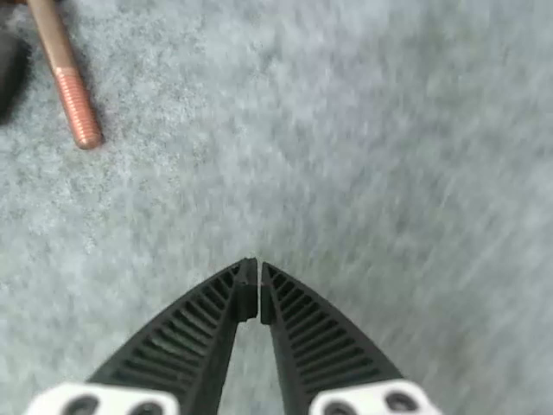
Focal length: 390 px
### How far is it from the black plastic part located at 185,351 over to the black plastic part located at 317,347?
3.1 cm or so.

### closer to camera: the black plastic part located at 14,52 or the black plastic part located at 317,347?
Closer: the black plastic part located at 317,347

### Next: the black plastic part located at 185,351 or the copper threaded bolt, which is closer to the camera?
The black plastic part is in front.

